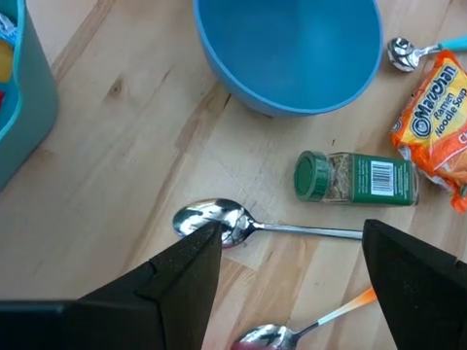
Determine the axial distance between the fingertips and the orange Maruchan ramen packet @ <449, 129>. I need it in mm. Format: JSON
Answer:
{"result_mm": 208}
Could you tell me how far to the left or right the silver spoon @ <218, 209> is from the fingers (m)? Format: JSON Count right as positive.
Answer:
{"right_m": -0.050}
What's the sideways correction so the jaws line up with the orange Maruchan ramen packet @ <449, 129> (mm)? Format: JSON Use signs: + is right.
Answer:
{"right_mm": 170}
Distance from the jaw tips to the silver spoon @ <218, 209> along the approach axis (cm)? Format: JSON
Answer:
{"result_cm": 14.1}
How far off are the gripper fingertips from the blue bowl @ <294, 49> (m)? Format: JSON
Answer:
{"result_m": 0.235}
